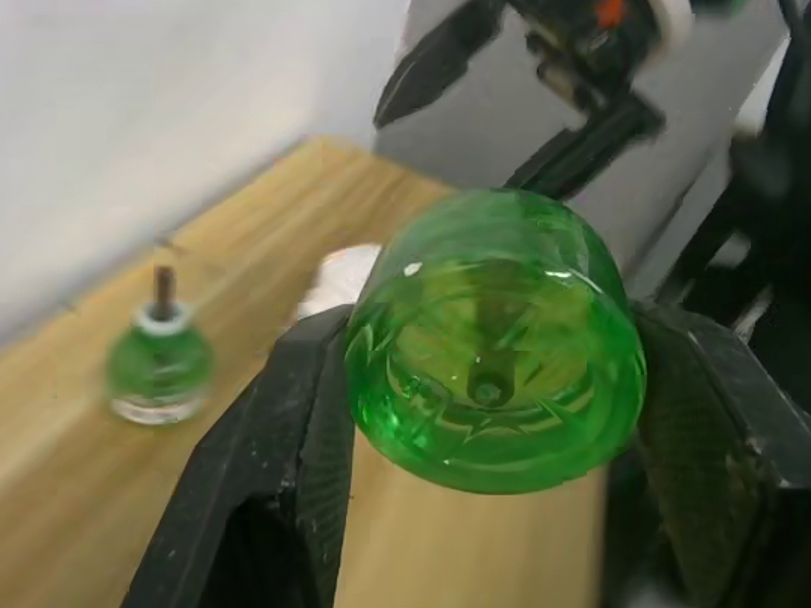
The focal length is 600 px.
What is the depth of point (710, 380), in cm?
7.0
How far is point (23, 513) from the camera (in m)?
0.218
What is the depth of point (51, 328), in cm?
28.8
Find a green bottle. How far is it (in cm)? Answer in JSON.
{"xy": [497, 369], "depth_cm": 9.2}
